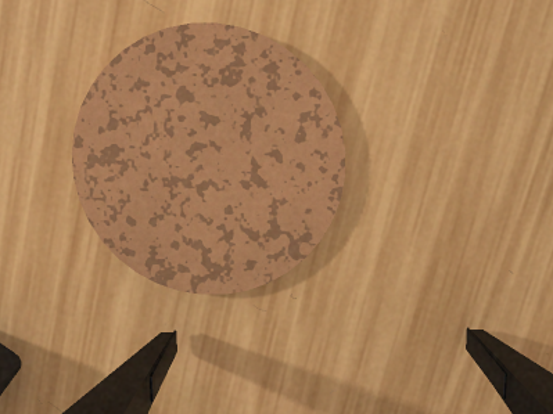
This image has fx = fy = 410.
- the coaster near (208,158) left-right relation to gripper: left
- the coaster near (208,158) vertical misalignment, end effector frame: up by 65 mm
